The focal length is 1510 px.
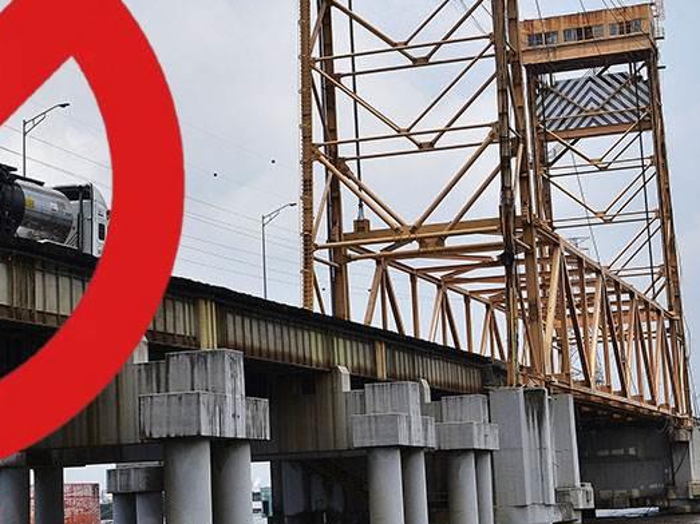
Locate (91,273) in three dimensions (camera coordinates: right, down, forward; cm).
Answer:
(-711, 31, 4154)

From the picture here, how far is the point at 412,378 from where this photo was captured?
225ft

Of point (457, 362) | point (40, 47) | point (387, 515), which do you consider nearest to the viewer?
point (40, 47)

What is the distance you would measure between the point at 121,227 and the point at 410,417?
36897 millimetres

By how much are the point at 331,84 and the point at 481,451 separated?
21901mm

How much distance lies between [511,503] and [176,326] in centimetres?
3037

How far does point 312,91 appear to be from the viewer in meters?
77.8

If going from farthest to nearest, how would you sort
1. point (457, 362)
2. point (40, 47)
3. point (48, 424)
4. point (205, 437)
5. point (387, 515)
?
point (457, 362)
point (387, 515)
point (205, 437)
point (48, 424)
point (40, 47)

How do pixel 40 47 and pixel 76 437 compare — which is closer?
pixel 40 47

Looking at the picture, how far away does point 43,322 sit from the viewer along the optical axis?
127ft

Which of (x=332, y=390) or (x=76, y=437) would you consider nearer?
(x=76, y=437)

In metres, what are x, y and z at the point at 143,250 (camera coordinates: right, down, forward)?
(-2.92, -0.16, 21.38)

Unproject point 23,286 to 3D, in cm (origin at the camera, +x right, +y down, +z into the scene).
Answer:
(-825, 63, 3807)

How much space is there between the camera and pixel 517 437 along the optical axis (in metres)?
71.9

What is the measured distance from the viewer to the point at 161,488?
71.6 m

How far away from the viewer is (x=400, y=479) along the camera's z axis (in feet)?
188

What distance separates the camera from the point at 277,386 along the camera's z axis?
194ft

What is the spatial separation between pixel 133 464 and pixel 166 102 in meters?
51.8

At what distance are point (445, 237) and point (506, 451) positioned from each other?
11.3 metres

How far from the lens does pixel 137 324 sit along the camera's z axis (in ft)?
79.5

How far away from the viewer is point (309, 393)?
58551mm

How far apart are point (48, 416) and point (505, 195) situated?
47.8m
